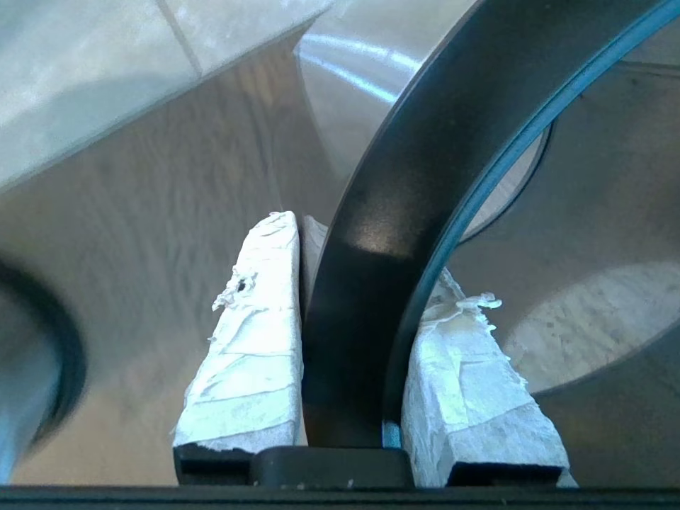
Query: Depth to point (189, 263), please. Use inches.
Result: 19.7 in
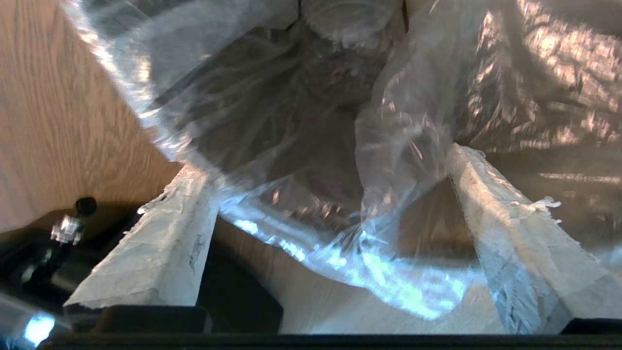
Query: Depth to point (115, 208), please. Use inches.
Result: 21.8 in
